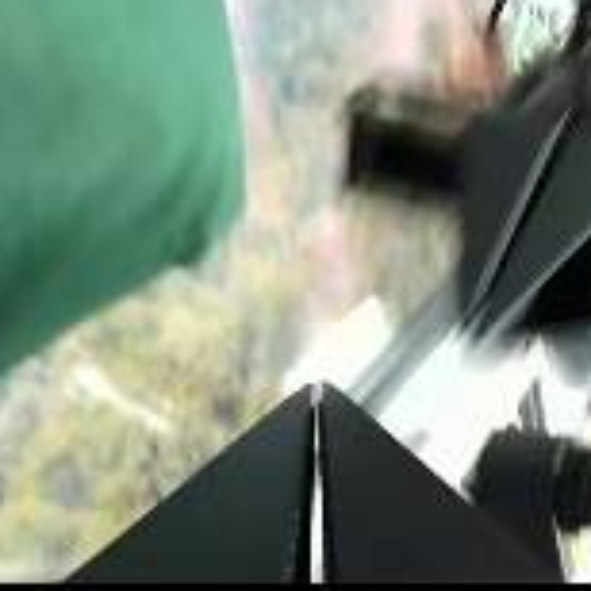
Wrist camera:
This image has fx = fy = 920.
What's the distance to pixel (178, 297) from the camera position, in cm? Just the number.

50

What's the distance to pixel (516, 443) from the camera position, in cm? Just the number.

80

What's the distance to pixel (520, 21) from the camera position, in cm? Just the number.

88

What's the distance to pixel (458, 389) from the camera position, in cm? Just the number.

81

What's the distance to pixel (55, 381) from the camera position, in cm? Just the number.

43

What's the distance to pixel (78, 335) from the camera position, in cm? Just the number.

44

